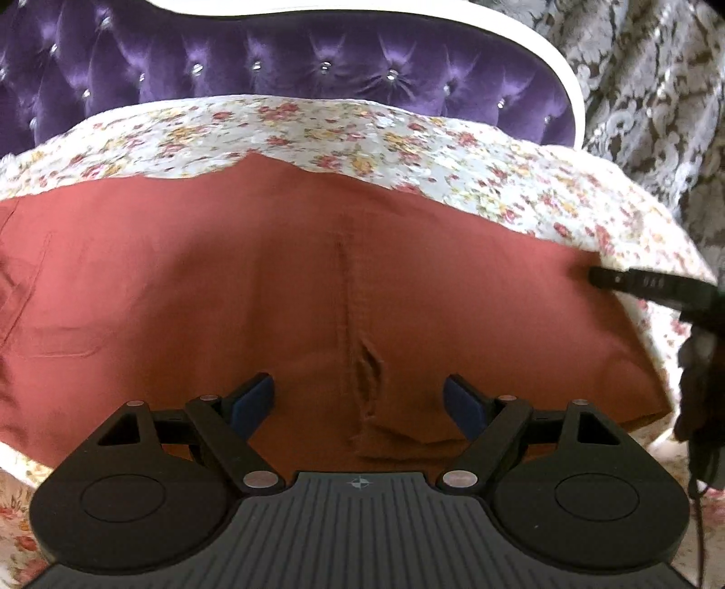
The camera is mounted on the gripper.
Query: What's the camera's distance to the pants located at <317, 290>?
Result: 17.7 cm
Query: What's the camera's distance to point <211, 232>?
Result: 19.1 cm
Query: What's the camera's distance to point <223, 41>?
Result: 35.4 cm
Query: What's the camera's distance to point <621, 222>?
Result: 36.7 cm
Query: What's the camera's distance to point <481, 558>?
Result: 3.9 cm
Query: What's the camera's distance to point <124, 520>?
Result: 4.0 cm
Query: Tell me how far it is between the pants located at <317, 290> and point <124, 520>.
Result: 14.6 cm
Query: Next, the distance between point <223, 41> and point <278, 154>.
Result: 27.6 cm
